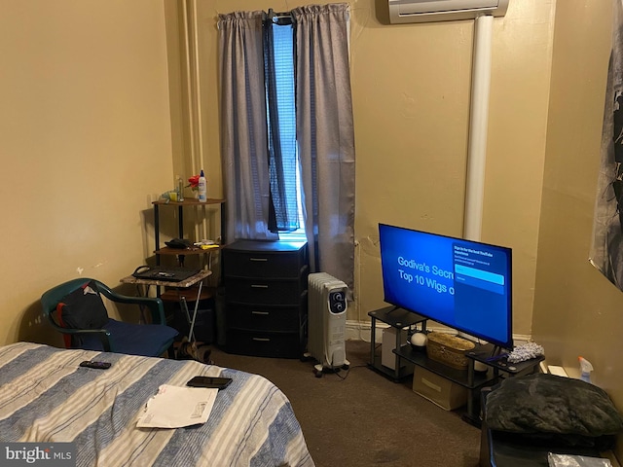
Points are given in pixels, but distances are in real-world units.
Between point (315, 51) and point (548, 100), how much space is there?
1.60 m

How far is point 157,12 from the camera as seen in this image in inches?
146

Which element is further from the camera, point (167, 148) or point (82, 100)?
point (167, 148)

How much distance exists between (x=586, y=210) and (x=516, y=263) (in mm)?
1210

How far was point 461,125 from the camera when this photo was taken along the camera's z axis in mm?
3422

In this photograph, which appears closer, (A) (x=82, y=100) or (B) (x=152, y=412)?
(B) (x=152, y=412)

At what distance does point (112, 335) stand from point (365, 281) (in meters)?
1.85

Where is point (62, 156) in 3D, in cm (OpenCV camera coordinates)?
(-142, -44, 283)

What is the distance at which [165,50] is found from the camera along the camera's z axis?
3846 millimetres

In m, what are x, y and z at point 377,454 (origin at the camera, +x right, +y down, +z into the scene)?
(0.33, 1.11, 2.47)

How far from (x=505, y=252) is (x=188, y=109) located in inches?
102

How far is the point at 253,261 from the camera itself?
3.45m

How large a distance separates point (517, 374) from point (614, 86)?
4.78 ft

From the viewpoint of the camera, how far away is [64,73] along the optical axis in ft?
9.29

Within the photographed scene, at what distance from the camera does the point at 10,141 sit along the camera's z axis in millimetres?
2486

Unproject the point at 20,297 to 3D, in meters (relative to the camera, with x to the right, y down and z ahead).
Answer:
(-1.52, 0.33, 2.59)

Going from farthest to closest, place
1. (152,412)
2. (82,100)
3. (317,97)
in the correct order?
(317,97), (82,100), (152,412)

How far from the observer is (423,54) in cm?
342

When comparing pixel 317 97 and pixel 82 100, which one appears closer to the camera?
pixel 82 100

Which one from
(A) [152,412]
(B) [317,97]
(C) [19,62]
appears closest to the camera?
(A) [152,412]

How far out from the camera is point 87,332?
8.31ft

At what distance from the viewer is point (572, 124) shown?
2.64 metres

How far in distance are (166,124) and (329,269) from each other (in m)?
1.71
